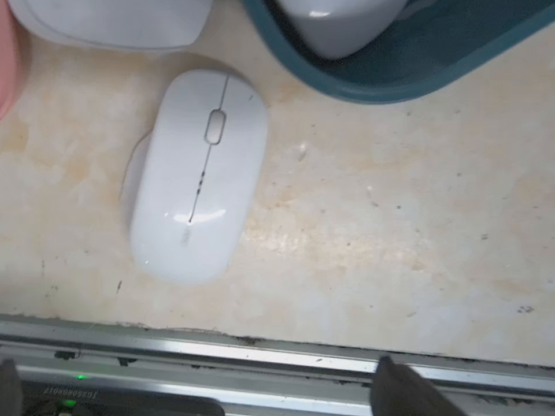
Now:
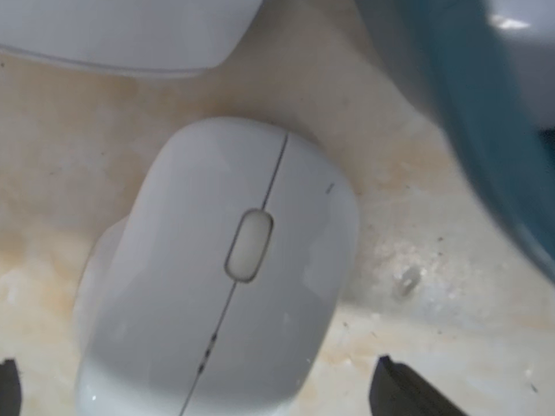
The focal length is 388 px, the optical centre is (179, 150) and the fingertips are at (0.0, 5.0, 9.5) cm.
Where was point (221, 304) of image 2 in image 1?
[205, 157]
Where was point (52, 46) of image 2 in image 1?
[115, 39]
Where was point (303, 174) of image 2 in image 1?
[237, 92]
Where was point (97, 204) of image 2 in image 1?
[130, 132]
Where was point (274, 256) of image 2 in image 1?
[228, 131]
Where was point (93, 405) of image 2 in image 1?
[142, 229]
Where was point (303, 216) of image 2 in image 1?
[239, 111]
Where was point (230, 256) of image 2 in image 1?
[206, 133]
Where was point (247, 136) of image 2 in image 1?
[209, 76]
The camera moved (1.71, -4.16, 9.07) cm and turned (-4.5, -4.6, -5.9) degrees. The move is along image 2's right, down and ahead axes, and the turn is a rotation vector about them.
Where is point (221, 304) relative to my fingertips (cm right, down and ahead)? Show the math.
In image 1: (205, 157)
Lens distortion: small
With the camera's turn undone = (205, 157) rotated by (4.5, 4.6, 5.9) degrees = (237, 131)
Disparity in y = 131 − 304 = -173 px
Pixels from centre = 131 − 150 = -19 px
Depth = (focal length × move down − pixels from centre × move ahead) / disparity = (388 × (-4.16) − (-19) × 9.07) / (-173) = (-1614.08 − (-172.33)) / (-173) = -1441.75 / (-173) = 8.3 cm
Right of the camera ≈ 0.9 cm
Down from the camera ≈ 3.1 cm
Offset = (right, down, depth) − fingertips = (0.9, 3.1, 8.3) − (0.0, 5.0, 9.5) = (0.9, -1.9, -1.2) cm
Between the fingers? no
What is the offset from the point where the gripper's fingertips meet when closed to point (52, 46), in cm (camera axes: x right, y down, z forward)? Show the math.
In image 1: (115, 39)
Lens distortion: small
With the camera's turn undone = (115, 39) rotated by (4.5, 4.6, 5.9) degrees = (159, 2)
Disparity in x = 159 − 52 = 107 px
Pixels from centre = 159 − 179 = -20 px
Depth = (focal length × move right − pixels from centre × move ahead) / disparity = (388 × 1.71 − (-20) × 9.07) / 107 = (663.48 − (-181.4)) / 107 = 844.88 / 107 = 7.9 cm
Right of the camera = (x − centre x) × depth / focal length = (52 − 179) × 7.9 / 388 = -2.6 cm
Down from the camera = (y − centre y) × depth / focal length = (46 − 150) × 7.9 / 388 = -2.1 cm
Offset = (right, down, depth) − fingertips = (-2.6, -2.1, 7.9) − (0.0, 5.0, 9.5) = (-2.6, -7.1, -1.6) cm
Between the fingers? no
